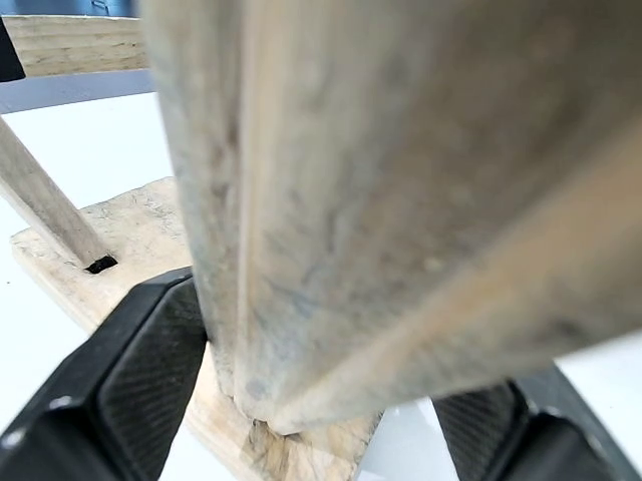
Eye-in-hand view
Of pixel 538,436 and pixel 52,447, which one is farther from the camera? pixel 538,436
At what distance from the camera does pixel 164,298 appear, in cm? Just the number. 7.0
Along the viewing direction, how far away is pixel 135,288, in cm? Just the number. 7.5
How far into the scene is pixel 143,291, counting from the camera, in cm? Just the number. 7.3
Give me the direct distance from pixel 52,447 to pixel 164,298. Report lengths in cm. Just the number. 3.7
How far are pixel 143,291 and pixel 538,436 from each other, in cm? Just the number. 11.1
